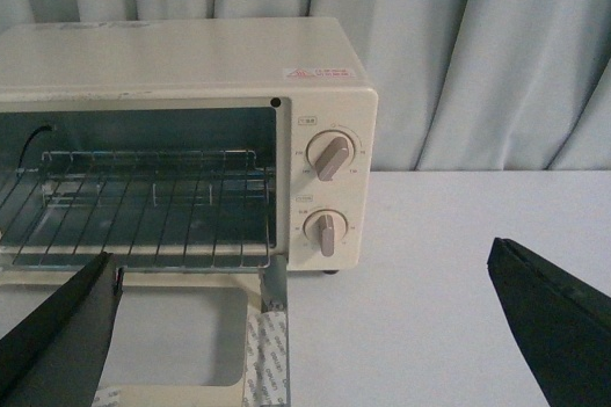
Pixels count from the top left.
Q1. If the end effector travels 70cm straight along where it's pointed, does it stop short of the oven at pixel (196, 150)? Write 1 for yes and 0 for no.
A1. 0

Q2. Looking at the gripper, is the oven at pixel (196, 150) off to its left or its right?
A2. left

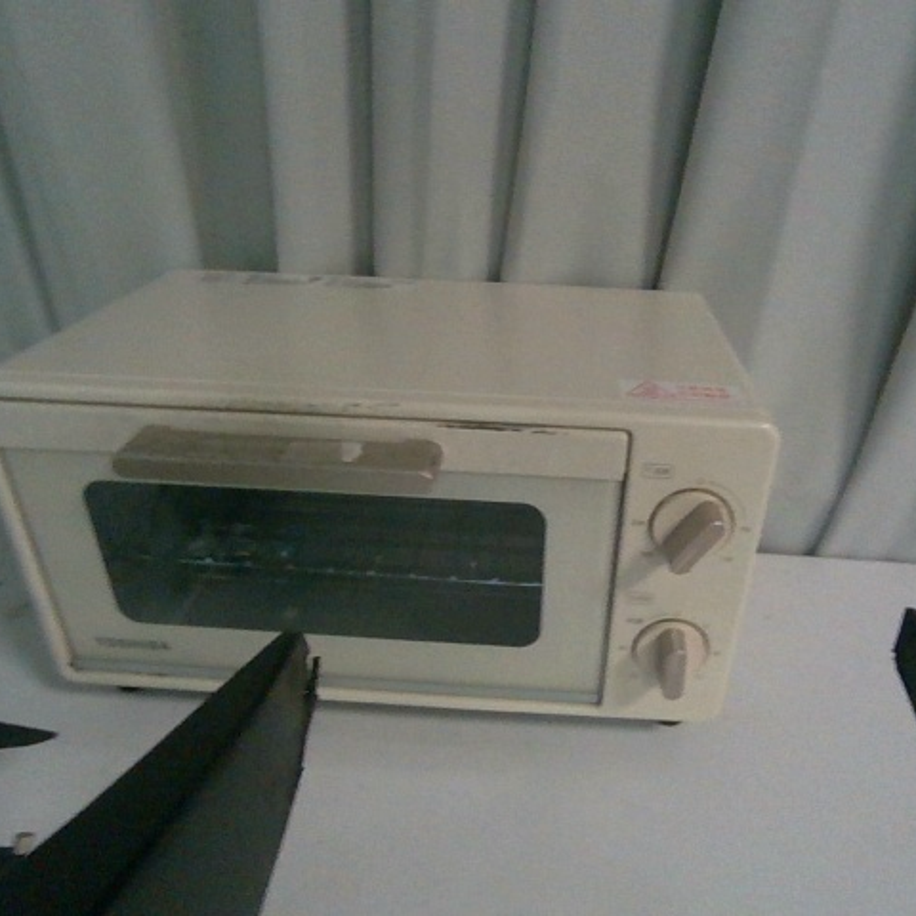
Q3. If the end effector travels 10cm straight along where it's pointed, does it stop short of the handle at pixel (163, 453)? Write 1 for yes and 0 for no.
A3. 1

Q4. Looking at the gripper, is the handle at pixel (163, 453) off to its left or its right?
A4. left

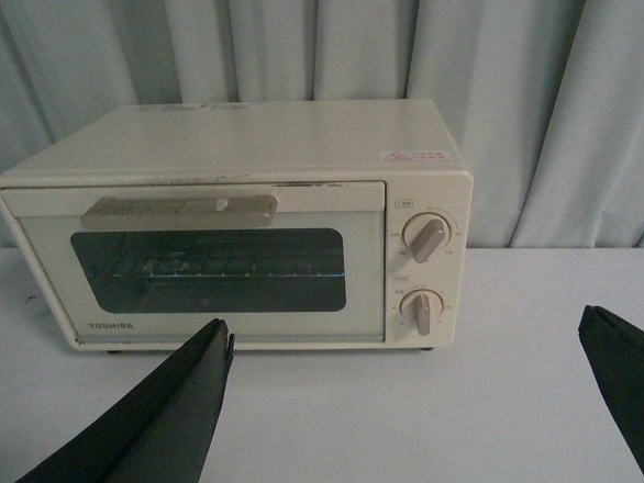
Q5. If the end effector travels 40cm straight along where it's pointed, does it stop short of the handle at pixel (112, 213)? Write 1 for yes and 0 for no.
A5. 0

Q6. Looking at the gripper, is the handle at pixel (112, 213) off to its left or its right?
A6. left

